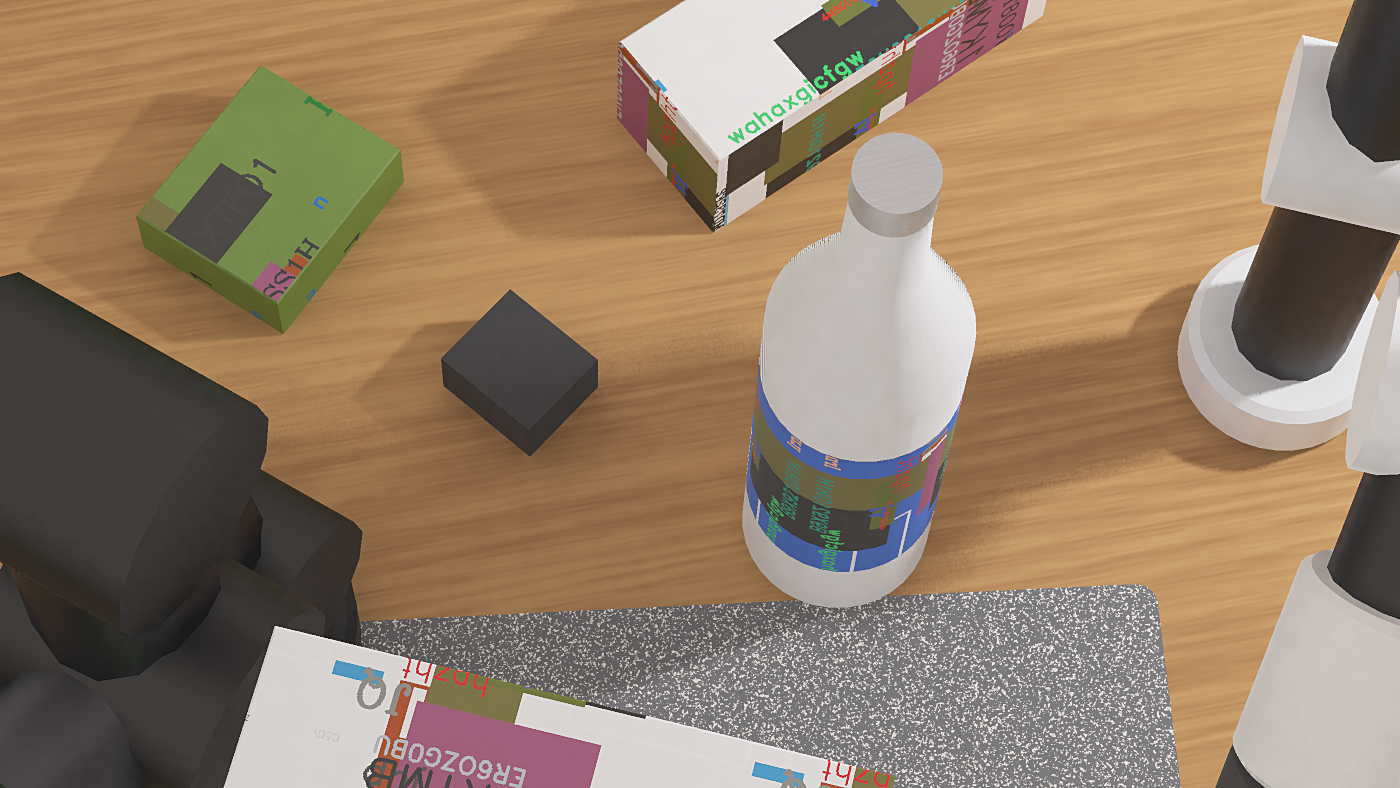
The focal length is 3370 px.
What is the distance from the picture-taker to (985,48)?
57.51 inches

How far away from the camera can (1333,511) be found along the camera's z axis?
138.2cm

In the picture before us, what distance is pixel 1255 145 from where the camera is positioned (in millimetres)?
1452

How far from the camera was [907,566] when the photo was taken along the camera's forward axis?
134.8 cm

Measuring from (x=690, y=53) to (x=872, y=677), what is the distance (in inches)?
10.50

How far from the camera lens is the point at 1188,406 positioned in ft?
4.593

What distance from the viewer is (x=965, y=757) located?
52.49 inches

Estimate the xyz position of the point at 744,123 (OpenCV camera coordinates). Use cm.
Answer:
(1.8, -11.0, 137.4)

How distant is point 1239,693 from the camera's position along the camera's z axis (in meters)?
1.349

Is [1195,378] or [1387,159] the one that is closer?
[1387,159]

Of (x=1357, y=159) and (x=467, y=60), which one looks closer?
(x=1357, y=159)

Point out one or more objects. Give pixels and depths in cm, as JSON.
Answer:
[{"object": "bottle", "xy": [858, 389], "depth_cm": 117.8}]

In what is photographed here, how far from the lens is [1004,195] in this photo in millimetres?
1438

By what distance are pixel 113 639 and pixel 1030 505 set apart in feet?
1.410

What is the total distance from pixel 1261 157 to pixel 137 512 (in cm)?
60.3

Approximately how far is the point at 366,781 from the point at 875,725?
369mm

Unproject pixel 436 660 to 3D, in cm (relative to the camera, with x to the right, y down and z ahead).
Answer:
(-10.5, 10.6, 134.3)
